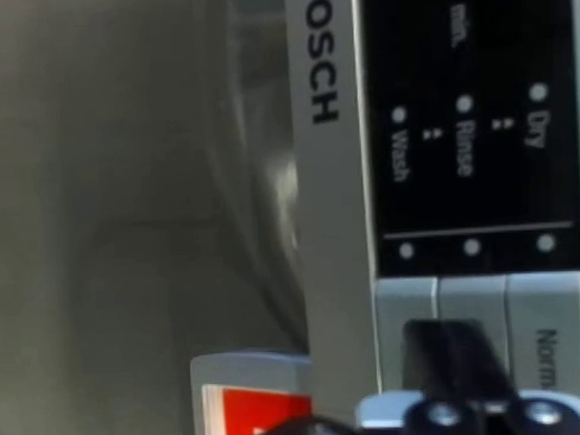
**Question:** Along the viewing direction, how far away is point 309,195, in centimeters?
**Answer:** 21.4 cm.

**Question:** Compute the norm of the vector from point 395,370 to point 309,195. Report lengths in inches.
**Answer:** 1.9 in.

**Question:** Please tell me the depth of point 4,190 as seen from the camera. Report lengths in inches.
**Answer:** 36.6 in.

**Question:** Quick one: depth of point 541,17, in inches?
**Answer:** 6.9 in.

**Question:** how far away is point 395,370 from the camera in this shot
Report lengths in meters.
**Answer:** 0.198 m.

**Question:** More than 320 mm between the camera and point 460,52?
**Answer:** No.

